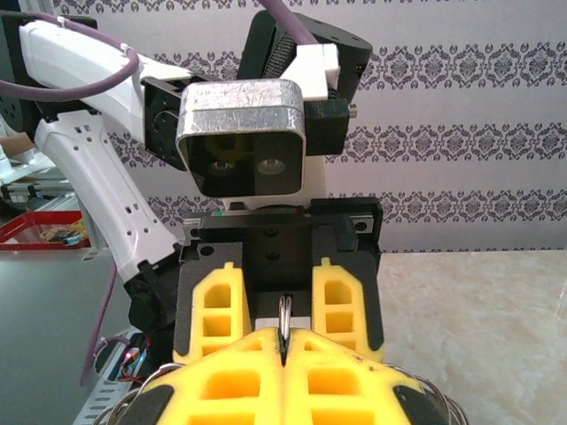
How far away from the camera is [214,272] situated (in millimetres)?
142

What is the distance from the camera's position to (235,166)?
0.394ft

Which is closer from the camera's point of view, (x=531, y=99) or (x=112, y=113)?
(x=112, y=113)

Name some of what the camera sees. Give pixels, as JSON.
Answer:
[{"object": "keyring", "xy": [284, 310]}]

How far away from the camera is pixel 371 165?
26.78 inches

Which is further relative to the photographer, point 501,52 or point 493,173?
point 493,173

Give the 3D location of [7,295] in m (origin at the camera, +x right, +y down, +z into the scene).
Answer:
(-0.475, 0.136, 0.593)

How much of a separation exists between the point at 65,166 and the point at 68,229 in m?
0.467

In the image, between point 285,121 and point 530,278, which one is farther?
point 530,278

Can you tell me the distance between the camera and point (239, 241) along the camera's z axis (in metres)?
0.159

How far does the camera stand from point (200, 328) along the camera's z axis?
128 mm

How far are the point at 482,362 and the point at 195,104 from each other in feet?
1.584

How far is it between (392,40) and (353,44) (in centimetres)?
47.9

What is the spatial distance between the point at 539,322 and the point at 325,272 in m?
0.518

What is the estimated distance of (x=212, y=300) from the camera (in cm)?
14.0

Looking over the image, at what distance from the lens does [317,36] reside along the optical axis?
17.8 centimetres

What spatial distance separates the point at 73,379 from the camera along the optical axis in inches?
17.00

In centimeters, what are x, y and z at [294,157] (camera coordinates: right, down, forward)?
(0.4, -2.0, 11.8)
